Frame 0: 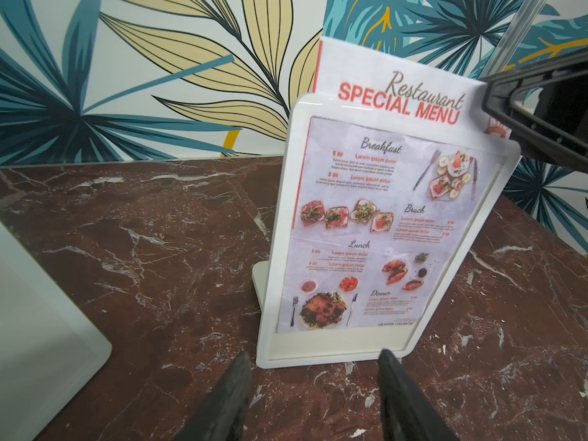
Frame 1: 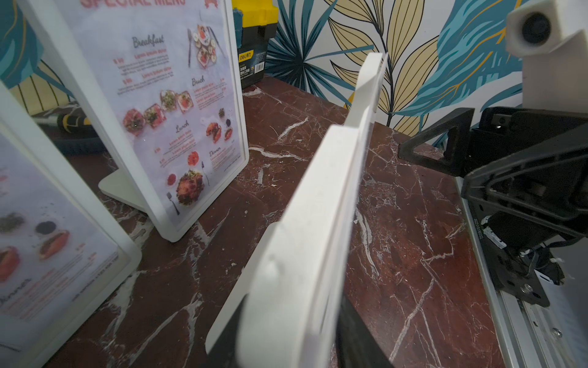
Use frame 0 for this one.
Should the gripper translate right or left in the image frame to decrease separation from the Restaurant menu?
right
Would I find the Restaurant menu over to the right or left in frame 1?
left
